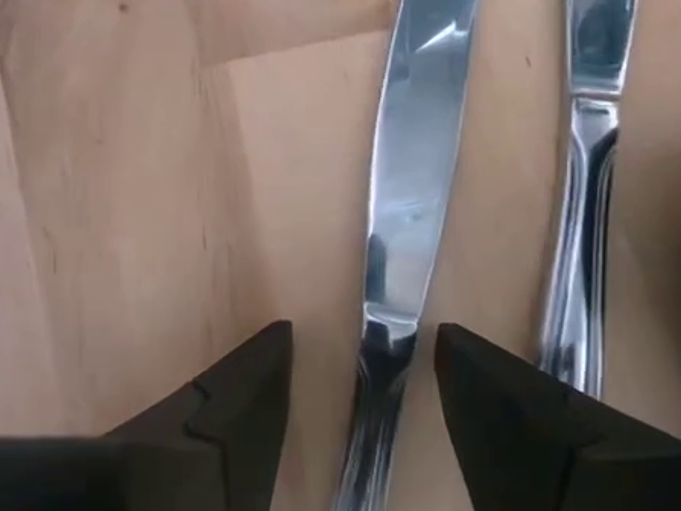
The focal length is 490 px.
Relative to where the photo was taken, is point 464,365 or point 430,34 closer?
point 464,365

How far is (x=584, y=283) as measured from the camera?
0.111 metres

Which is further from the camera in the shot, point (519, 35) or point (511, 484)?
point (519, 35)

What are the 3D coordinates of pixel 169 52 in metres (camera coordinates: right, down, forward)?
(-0.039, -0.047, 0.112)

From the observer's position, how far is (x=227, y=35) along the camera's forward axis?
113 mm

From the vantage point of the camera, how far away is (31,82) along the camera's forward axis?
0.110 metres

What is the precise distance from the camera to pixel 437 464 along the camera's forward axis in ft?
0.357

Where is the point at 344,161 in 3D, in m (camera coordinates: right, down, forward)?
(0.001, -0.021, 0.112)

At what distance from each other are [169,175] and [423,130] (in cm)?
5.8

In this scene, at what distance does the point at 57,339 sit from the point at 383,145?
85 mm

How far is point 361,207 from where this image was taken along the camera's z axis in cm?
11.1

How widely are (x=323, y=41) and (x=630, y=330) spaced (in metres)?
0.096

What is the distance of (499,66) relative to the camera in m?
0.114

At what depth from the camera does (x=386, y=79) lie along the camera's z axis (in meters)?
0.112

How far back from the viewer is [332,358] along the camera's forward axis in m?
0.109

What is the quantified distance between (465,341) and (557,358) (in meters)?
0.027

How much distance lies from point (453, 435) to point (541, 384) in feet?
0.084

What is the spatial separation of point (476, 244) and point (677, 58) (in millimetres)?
64

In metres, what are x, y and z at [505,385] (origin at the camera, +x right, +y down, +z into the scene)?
(0.025, 0.020, 0.076)

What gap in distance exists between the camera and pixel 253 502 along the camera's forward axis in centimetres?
7.4
